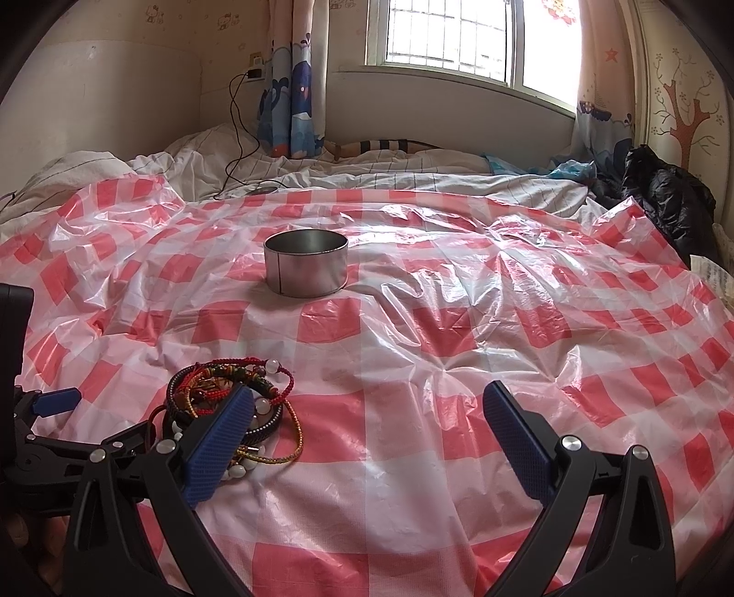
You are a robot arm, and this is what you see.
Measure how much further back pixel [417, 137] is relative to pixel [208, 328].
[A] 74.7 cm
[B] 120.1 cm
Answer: [A] 74.7 cm
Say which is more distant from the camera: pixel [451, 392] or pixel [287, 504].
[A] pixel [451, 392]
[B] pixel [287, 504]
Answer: [A] pixel [451, 392]
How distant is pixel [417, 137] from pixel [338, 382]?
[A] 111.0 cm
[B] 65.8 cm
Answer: [A] 111.0 cm
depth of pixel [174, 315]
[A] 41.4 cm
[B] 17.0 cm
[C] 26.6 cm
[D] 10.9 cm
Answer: [C] 26.6 cm
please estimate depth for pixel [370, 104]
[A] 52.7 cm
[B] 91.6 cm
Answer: [B] 91.6 cm
